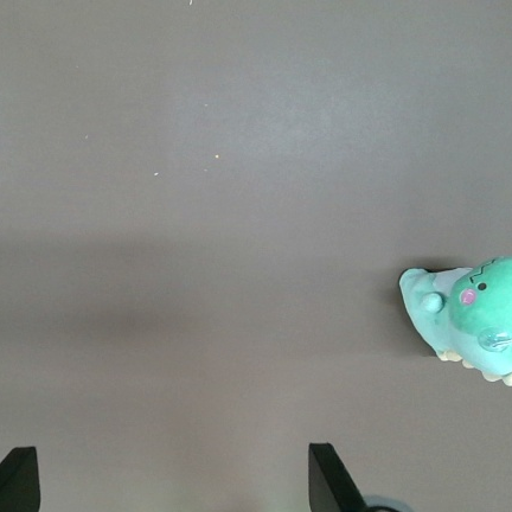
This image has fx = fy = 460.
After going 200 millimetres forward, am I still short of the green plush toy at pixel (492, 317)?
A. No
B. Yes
B
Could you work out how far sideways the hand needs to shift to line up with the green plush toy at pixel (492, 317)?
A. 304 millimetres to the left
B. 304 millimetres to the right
B
